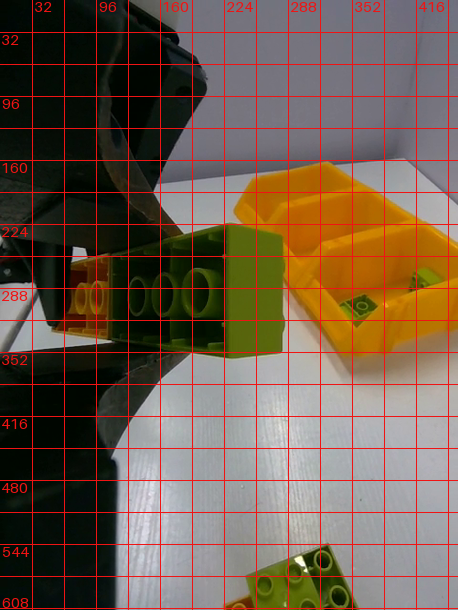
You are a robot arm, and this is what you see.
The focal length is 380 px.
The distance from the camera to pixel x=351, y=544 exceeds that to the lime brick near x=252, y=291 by 7.0 in.
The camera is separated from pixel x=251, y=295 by 3.8 in.
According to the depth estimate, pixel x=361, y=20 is 27.9 in from the camera.
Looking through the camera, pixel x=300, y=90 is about 30.6 in away.
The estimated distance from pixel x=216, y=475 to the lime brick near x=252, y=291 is 10.7 in.
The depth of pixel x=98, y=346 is 4.8 in.
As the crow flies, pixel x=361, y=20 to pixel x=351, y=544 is 34.0 in.
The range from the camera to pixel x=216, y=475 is 12.8 in.
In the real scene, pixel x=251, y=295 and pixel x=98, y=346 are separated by 2.3 in, point to point.
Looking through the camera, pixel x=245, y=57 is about 29.0 in away.
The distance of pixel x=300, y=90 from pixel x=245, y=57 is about 5.1 in.
